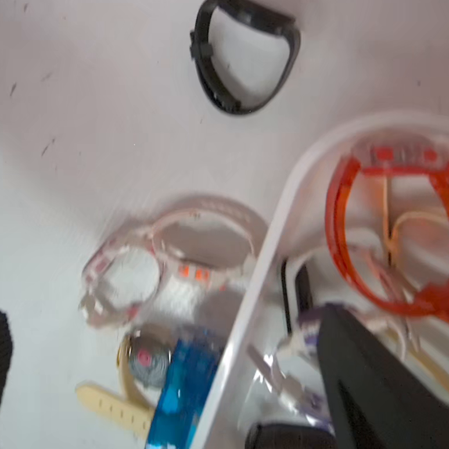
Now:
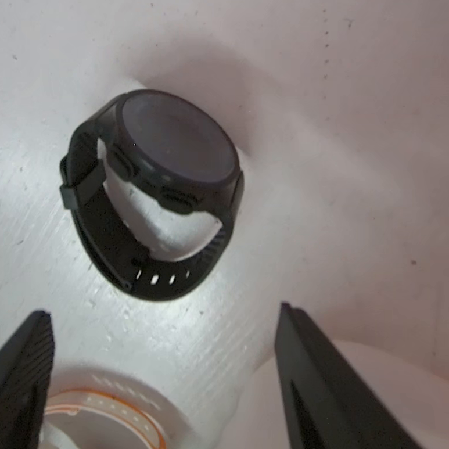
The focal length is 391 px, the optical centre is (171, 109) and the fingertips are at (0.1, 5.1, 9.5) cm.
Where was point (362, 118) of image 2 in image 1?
out of view
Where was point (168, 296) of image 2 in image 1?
[254, 115]
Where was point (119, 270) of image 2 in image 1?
[221, 95]
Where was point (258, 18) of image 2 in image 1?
out of view
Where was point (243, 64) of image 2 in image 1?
out of view
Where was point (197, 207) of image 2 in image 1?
[276, 30]
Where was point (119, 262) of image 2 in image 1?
[221, 91]
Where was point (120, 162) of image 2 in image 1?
[230, 5]
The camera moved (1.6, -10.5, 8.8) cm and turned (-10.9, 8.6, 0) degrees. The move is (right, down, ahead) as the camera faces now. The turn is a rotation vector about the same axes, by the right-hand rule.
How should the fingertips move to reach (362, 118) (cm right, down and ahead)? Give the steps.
Match in image 1: out of view, so can't triangulate
Estimated depth: about 13.4 cm
Right of the camera = (x - centre x) * depth / focal length = (362 - 171) * 13.4 / 391 = 6.5 cm
Down from the camera = (y - centre y) * depth / focal length = (118 - 109) * 13.4 / 391 = 0.3 cm
Offset = (right, down, depth) - fingertips = (6.5, 0.3, 13.4) - (0.1, 5.1, 9.5) = (6.4, -4.8, 3.9) cm
Is that point where the fingertips would close? no
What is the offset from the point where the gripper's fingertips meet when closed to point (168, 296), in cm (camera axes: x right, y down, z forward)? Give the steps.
Match in image 1: (254, 115)
Lens distortion: small
Corrected for the turn = (254, 115) rotated by (10.9, -8.6, 0) degrees = (195, 40)
Shift in y = 40 - 296 = -256 px
Pixels from centre = 40 - 109 = -69 px
Depth = (focal length * move down - pixels from centre * move ahead) / shift = (391 * (-10.5) - (-69) * 8.8) / (-256) = (-4105.5 - (-607.2)) / (-256) = -3498.3 / (-256) = 13.7 cm
Right of the camera: about -0.1 cm
Down from the camera: about 6.1 cm
Offset = (right, down, depth) - fingertips = (-0.1, 6.1, 13.7) - (0.1, 5.1, 9.5) = (-0.2, 1.0, 4.2) cm
Is that point where the fingertips would close? no
